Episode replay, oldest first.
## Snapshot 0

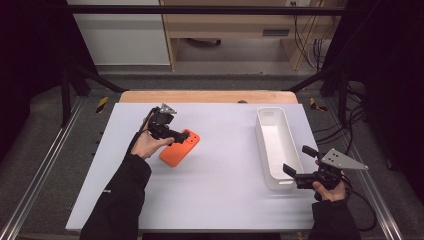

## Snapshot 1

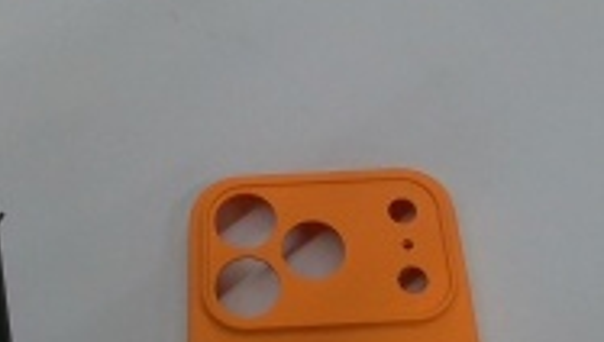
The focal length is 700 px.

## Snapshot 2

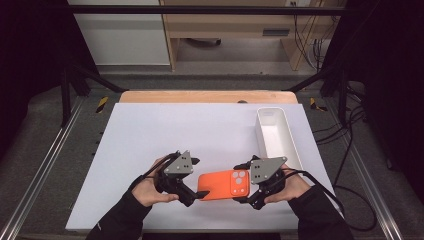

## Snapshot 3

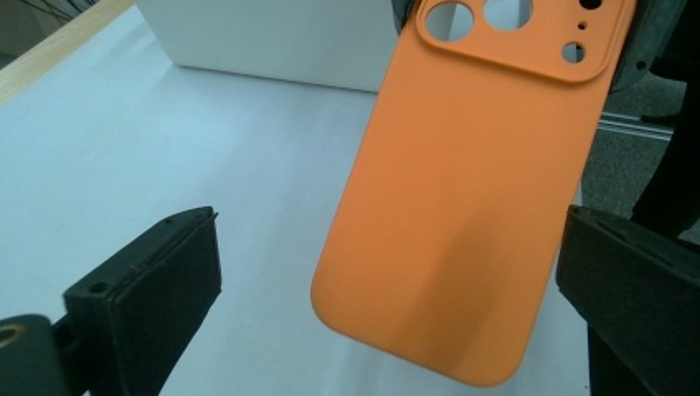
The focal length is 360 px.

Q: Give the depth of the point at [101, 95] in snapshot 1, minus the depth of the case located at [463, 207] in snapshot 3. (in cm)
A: 10.5 centimetres
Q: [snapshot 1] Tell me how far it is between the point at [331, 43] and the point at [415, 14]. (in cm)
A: 3.2 centimetres
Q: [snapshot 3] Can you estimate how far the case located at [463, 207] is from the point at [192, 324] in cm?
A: 9.0 centimetres
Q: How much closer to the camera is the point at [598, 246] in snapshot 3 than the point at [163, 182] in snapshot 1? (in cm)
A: 14.5 centimetres
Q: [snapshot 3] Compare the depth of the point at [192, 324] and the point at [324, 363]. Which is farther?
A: the point at [324, 363]
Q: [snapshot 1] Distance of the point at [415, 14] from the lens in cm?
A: 24.7 centimetres
